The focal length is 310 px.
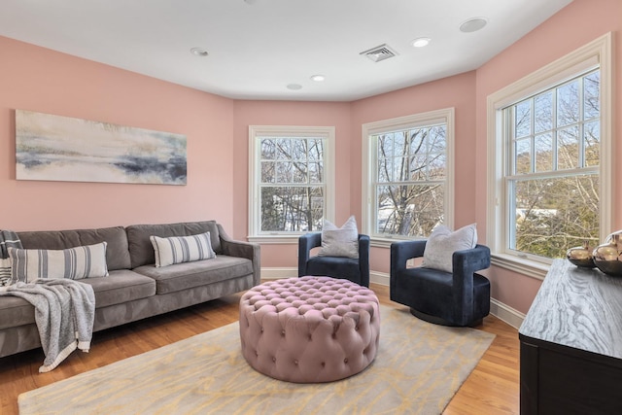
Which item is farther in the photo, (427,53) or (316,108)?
(316,108)

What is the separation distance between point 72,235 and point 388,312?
10.1 ft

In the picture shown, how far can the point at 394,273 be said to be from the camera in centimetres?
316

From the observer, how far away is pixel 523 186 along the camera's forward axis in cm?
296

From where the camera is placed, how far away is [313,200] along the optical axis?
4.63 meters

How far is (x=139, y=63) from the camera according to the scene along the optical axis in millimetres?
3295

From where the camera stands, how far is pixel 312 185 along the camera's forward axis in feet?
15.1

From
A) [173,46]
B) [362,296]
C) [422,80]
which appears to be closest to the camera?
[362,296]

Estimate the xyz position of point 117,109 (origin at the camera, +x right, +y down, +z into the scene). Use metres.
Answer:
(-2.10, -1.06, 3.40)

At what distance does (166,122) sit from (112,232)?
1468 millimetres

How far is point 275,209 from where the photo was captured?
15.2 feet

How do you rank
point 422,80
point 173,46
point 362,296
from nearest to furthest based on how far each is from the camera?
point 362,296 < point 173,46 < point 422,80

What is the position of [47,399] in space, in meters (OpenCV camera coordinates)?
(-1.49, 1.09, 1.77)

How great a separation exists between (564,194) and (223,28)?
309 centimetres

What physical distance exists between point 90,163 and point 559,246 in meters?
4.39

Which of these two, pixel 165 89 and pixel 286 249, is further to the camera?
pixel 286 249

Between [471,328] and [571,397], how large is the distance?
2.36m

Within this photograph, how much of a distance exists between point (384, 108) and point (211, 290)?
3.14 m

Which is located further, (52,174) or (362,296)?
(52,174)

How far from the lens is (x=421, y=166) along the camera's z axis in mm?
4000

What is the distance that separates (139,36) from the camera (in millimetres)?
2736

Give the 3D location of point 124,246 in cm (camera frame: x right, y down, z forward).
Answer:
(-187, 39, 315)

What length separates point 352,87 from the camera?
401cm
